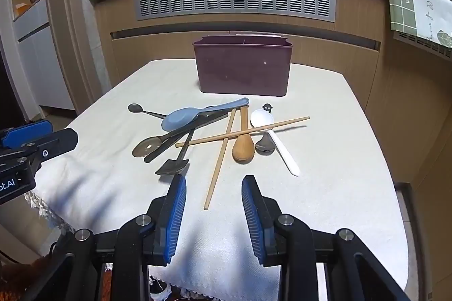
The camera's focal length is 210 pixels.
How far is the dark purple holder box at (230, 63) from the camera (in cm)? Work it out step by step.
Physical span ≈ 18.1 cm
Endpoints: (195, 62), (290, 66)
Span in the image = √((290 - 195)² + (66 - 62)²) = 95 px
Distance from the camera = focal length × physical span / span in the image = 210 × 18.1 / 95 = 40.0 cm
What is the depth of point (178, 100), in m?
0.415
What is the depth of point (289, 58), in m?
0.352
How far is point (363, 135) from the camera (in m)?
0.282
